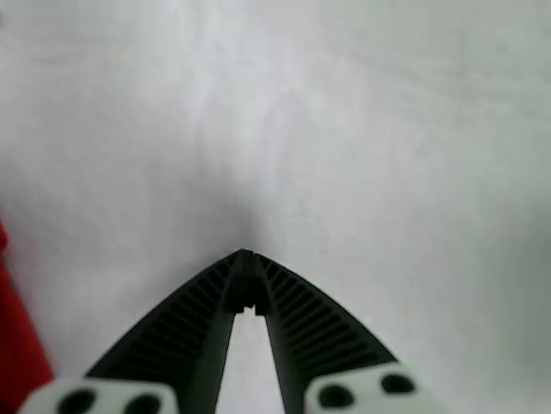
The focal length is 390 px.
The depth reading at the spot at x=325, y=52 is 120 millimeters.
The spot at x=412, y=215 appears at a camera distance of 125 millimeters.
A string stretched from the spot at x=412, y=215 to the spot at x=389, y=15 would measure 61 millimeters.
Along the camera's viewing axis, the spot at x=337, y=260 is 130 millimeters out.
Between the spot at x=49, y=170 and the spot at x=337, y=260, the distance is 103 millimeters.
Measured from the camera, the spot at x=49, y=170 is 134 millimeters away.
